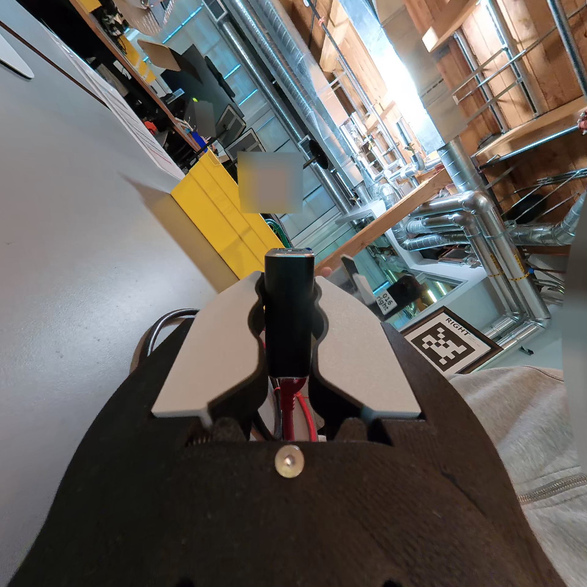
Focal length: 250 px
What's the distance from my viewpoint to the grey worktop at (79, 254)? Close to 15.3 centimeters.
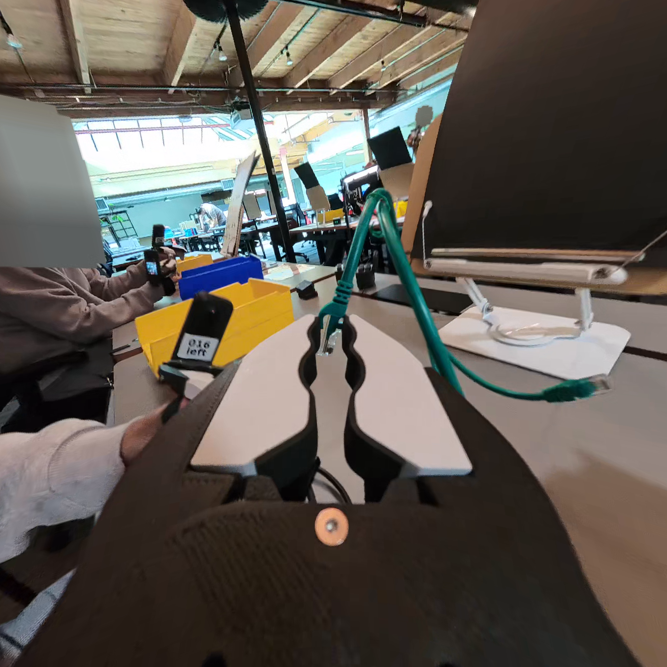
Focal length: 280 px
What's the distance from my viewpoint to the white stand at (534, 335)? Close to 42.3 centimeters.
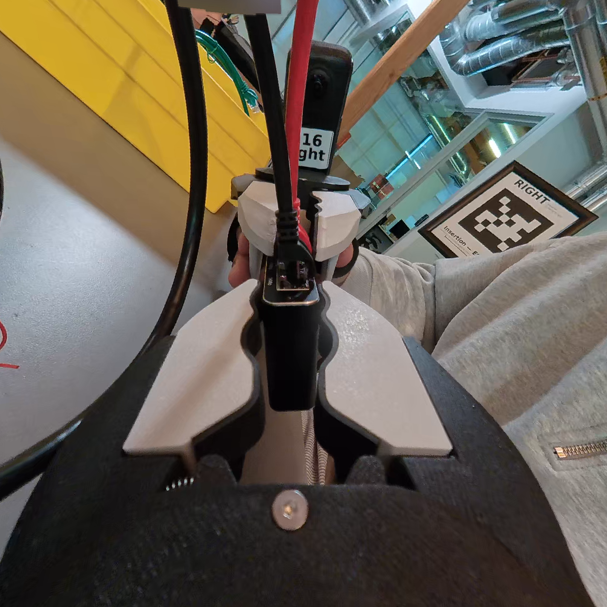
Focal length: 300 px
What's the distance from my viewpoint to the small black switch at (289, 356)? Close to 11.8 centimeters.
